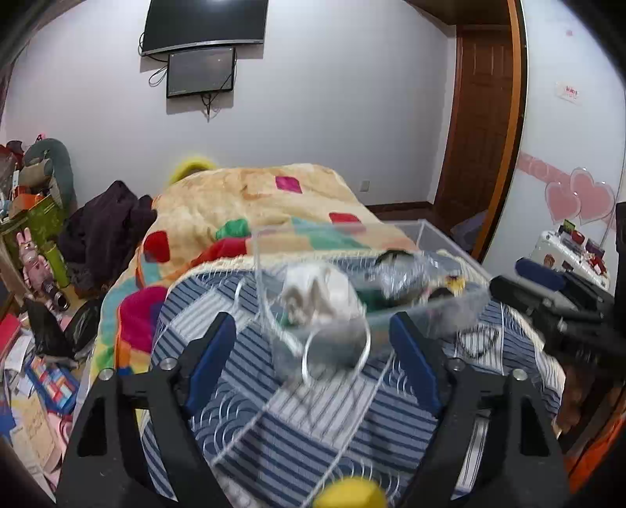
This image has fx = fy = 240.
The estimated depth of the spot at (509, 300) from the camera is 4.3 inches.
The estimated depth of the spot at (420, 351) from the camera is 3.1 inches.
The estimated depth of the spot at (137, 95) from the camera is 34.2 inches.
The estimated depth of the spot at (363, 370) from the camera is 8.1 inches.
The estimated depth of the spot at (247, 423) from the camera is 6.0 inches.
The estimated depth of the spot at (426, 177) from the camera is 82.5 inches.
